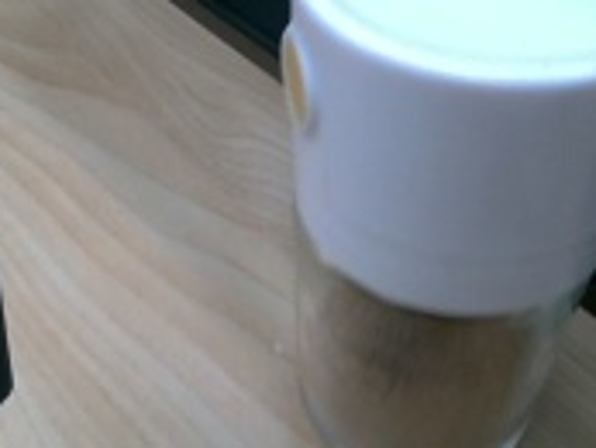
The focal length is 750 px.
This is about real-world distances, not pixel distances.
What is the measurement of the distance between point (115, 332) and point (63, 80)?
5.23 inches

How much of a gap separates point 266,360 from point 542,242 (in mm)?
116

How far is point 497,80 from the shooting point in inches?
4.01

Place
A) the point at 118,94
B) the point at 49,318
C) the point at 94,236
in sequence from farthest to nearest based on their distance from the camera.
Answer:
the point at 118,94 > the point at 94,236 > the point at 49,318

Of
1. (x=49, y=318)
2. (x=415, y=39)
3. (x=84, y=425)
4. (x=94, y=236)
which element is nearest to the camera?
(x=415, y=39)

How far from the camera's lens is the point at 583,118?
0.106 meters

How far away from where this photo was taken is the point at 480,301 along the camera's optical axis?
13.3 cm

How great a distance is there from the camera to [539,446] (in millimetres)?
203

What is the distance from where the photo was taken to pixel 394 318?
14.4cm

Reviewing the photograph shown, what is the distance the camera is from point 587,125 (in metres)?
0.107

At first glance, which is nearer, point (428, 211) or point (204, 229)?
point (428, 211)

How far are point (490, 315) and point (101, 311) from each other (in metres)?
0.137

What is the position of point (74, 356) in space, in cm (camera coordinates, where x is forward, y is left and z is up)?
(22.4, 6.6, -3.9)

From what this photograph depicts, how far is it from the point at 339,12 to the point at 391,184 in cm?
2.8

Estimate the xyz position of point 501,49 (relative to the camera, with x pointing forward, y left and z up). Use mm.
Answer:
(104, -28, 24)

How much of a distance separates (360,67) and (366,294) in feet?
0.162

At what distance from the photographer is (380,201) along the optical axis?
0.124 m

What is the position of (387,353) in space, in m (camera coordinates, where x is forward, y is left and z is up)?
(0.153, -0.018, -0.026)

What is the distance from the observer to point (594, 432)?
205mm

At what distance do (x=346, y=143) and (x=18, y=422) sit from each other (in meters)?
0.141

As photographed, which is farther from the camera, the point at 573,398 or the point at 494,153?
the point at 573,398

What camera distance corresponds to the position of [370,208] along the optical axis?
127mm

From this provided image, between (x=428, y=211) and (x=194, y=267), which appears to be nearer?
(x=428, y=211)
